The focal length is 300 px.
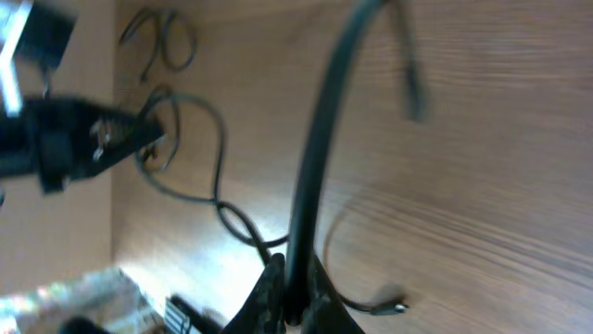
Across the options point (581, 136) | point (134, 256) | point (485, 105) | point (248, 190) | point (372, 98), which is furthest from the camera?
point (134, 256)

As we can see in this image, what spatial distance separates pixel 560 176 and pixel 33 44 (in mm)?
432

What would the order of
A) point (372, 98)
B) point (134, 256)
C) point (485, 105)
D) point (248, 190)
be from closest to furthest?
1. point (485, 105)
2. point (372, 98)
3. point (248, 190)
4. point (134, 256)

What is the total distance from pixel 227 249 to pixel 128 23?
628mm

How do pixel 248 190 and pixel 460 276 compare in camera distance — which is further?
pixel 248 190

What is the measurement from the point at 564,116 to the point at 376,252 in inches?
9.19

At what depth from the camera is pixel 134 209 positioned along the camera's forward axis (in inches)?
31.35

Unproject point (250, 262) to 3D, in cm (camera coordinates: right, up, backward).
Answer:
(-7.6, -16.8, -52.4)

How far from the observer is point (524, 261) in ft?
0.929

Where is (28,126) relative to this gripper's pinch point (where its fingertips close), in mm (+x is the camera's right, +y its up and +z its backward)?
(-186, 62, -114)

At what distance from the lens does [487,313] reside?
304 mm

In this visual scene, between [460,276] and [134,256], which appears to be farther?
[134,256]

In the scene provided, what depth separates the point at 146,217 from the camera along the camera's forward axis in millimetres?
758

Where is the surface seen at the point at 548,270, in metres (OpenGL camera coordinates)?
(0.233, -0.096, -0.273)

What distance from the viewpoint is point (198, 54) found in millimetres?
580

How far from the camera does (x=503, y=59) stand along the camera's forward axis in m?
0.284

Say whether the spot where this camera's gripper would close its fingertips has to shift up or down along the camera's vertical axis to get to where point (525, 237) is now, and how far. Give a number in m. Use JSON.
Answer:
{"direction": "down", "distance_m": 0.033}

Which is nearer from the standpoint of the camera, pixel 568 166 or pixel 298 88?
pixel 568 166

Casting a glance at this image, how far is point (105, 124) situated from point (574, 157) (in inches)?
15.82

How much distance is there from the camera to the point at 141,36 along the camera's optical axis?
2.366 ft

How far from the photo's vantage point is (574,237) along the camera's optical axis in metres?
0.261

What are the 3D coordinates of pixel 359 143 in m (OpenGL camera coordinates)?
(0.083, 0.028, -0.383)

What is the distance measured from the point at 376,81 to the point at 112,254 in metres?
0.937

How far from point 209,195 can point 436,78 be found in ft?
1.444

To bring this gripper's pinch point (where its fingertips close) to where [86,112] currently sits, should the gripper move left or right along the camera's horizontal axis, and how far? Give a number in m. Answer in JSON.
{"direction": "left", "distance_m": 0.164}

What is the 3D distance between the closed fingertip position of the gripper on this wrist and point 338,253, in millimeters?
334

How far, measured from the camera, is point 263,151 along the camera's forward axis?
1.603 ft
